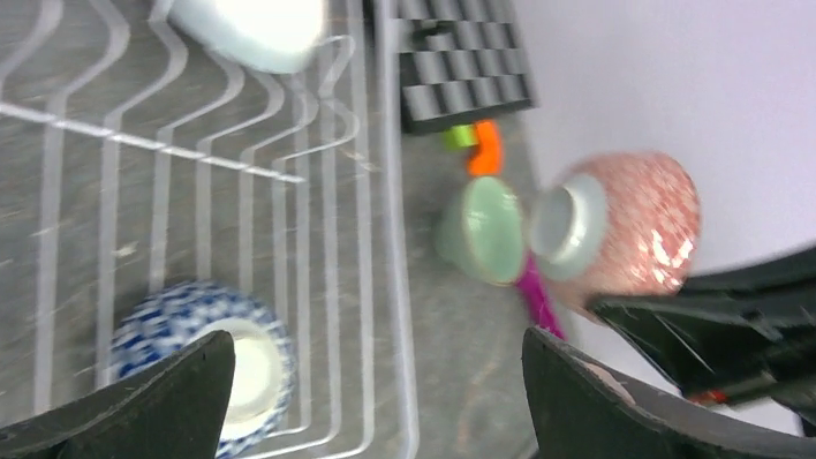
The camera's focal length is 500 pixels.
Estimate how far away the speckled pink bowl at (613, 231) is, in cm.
29.7
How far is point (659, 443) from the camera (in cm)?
7.5
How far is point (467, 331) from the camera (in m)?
0.570
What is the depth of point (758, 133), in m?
0.597
